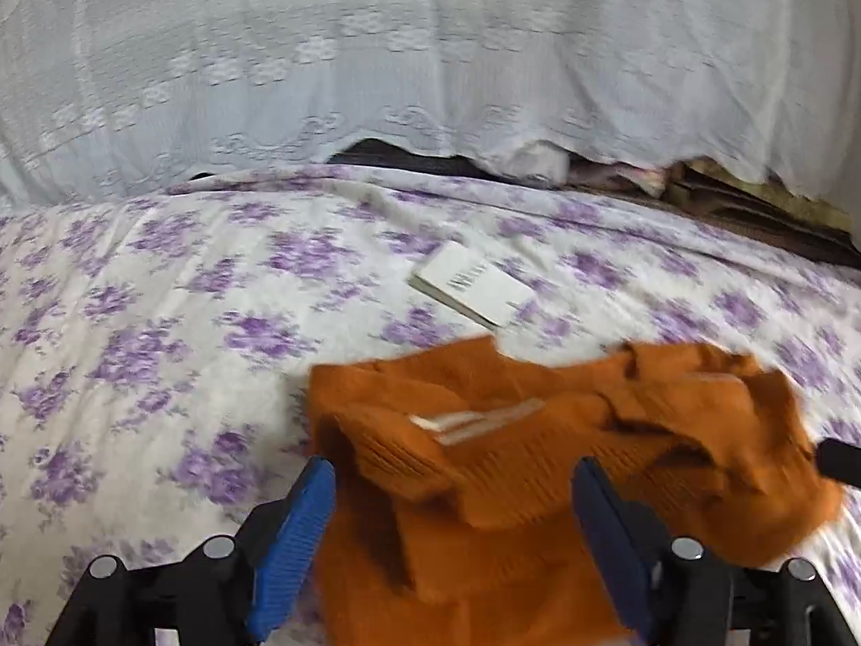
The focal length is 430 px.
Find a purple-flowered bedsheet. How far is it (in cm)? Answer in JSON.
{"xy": [111, 374], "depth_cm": 20.4}
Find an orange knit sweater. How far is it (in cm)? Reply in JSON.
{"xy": [526, 512], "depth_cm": 14.9}
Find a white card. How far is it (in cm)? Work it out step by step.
Location: (470, 284)
Opposite edges: (426, 257), (518, 308)
Size in the image = √((518 − 426)² + (308 − 257)²) = 105 px
Actual size ≈ 8.6 cm
Depth = focal length × actual size ÷ size in the image = 430 × 8.6 ÷ 105 = 35.2 cm
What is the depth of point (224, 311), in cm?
25.9
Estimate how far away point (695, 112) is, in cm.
41.5
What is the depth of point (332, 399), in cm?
20.7
